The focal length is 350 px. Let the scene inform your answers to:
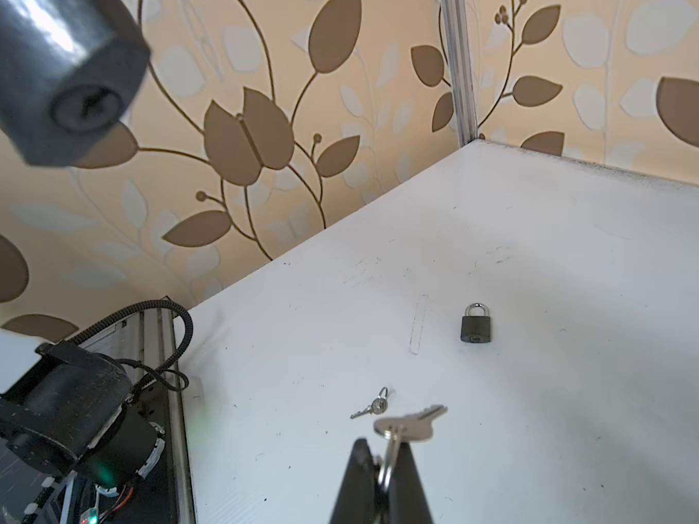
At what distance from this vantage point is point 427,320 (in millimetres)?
422

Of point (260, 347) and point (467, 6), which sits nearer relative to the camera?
point (260, 347)

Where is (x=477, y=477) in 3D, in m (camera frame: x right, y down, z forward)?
(0.108, 0.168, 0.279)

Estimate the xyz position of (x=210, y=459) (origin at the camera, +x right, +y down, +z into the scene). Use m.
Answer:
(-0.145, 0.197, 0.384)

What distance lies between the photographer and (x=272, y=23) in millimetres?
578

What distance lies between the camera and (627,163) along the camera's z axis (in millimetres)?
530

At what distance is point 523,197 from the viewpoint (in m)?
0.546

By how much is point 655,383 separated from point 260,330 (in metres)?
0.459

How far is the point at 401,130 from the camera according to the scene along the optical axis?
757 mm

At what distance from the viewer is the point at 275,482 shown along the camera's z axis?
33.9 centimetres

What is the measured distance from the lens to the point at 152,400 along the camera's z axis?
463 millimetres

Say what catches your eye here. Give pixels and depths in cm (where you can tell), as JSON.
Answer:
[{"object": "padlock", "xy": [53, 67], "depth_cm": 6.1}, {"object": "table", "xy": [625, 335], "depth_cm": 31.9}, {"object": "key", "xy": [411, 420]}]

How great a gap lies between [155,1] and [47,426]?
51.0 centimetres

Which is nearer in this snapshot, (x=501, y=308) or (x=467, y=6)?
(x=501, y=308)

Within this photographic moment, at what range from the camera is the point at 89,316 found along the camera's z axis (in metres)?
0.633

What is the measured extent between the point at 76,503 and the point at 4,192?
1.320ft

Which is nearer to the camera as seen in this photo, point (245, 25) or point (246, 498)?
point (246, 498)

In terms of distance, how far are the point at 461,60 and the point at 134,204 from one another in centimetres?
68.1
